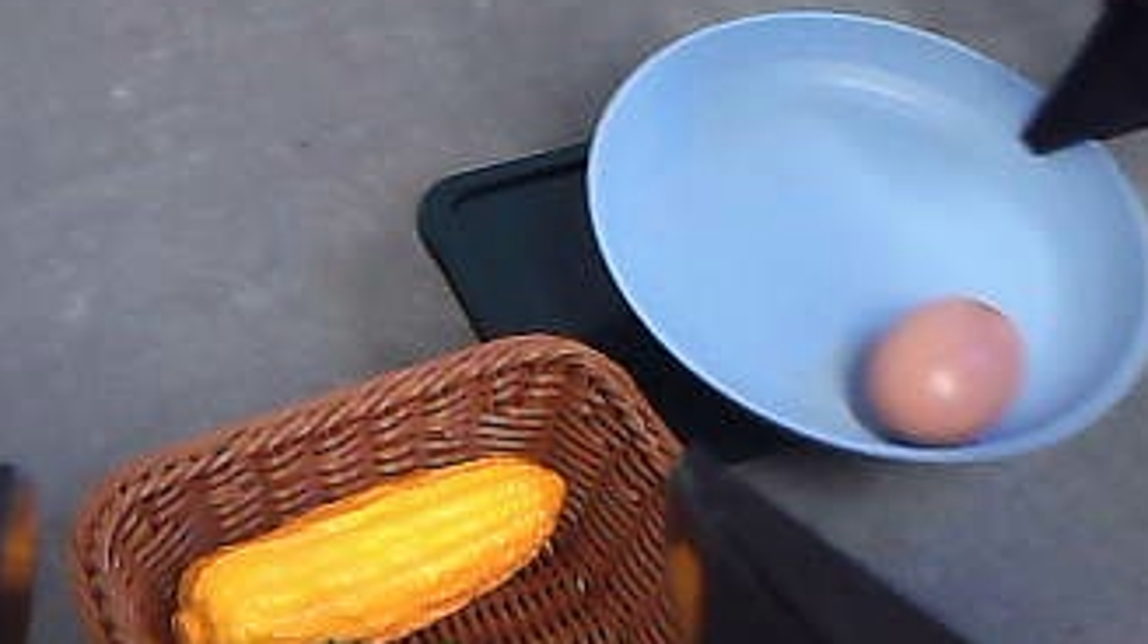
The span of the plate near (799, 173) from edge to edge is 20.9 cm.
Looking through the camera, the plate near (799, 173) is about 66.7 cm away.
